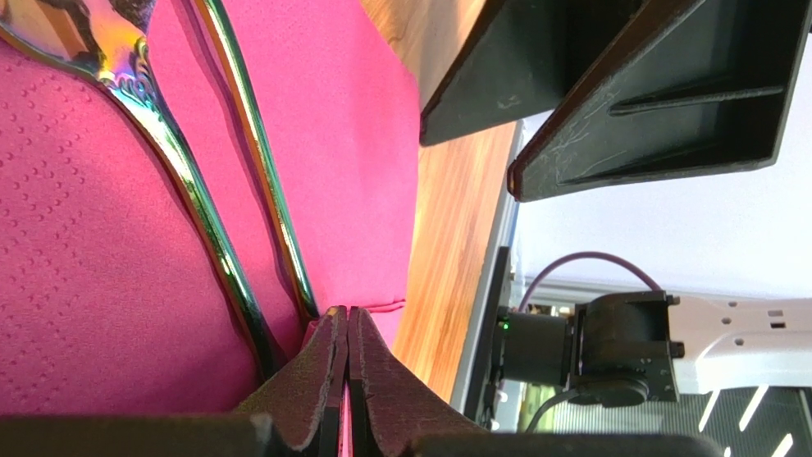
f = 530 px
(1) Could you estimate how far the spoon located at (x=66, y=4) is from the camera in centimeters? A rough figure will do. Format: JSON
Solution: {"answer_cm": 6}
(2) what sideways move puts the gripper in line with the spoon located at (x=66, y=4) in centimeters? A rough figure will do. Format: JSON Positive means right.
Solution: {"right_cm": -3}
